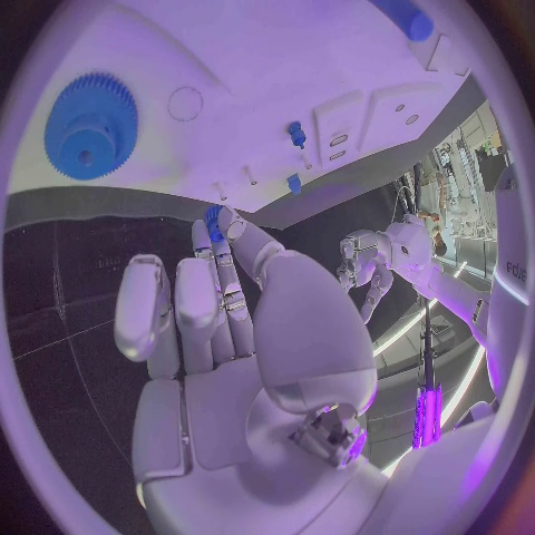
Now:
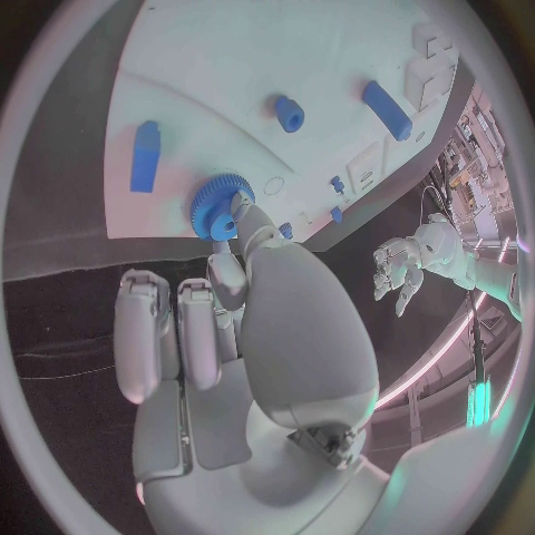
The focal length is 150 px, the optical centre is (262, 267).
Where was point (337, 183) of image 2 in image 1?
[296, 132]
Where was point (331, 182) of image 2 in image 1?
[289, 129]
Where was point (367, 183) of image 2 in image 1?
[337, 152]
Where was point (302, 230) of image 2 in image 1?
[248, 194]
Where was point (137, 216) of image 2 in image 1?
out of view
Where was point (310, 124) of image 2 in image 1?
out of view
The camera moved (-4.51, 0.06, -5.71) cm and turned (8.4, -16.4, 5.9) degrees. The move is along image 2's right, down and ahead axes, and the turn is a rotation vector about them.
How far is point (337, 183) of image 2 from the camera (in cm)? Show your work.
Match in image 1: (296, 132)
Lens distortion: too large to triangulate
Estimated depth ≈ 17.7 cm
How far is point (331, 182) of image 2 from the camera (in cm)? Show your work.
Match in image 1: (289, 129)
Lens distortion: too large to triangulate
Estimated depth ≈ 18.3 cm
